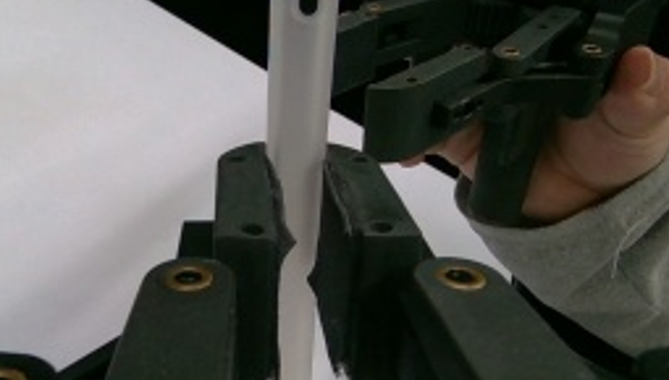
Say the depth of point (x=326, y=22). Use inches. 3.7 in or so.
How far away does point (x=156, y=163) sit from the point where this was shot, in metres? Maybe 0.363 m.
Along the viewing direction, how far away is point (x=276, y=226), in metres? 0.087 m from the camera.
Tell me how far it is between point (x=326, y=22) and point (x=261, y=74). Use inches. Just about 18.2 in.
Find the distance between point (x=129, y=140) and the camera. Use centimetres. Approximately 36.9 cm.
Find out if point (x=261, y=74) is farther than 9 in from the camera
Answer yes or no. Yes
